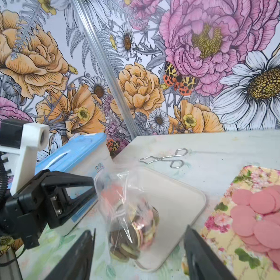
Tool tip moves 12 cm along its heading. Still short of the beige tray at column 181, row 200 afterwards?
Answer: yes
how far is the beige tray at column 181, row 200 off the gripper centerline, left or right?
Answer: right: 10.7 cm
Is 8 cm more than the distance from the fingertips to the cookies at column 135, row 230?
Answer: no
